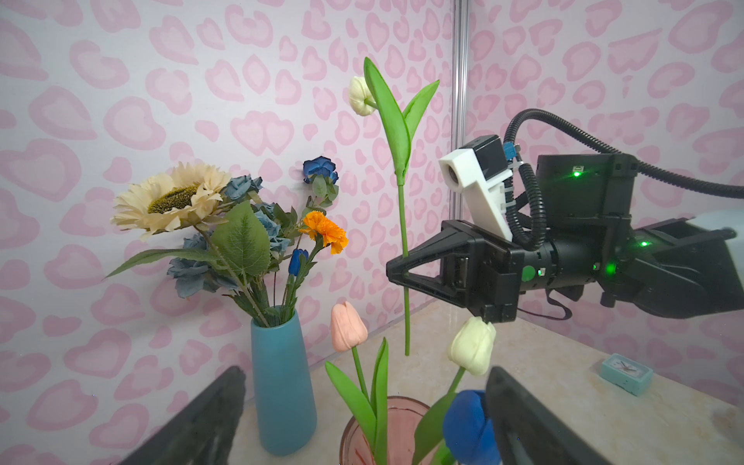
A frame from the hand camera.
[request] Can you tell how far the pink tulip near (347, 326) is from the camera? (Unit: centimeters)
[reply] 24.3 cm
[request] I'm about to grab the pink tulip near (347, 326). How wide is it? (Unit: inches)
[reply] 1.2 in
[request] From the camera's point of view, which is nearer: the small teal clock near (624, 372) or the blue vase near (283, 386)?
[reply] the blue vase
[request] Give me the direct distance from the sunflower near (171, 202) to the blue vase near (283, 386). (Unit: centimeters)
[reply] 30.5 cm
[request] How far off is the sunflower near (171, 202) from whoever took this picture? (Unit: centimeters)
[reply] 23.1 cm
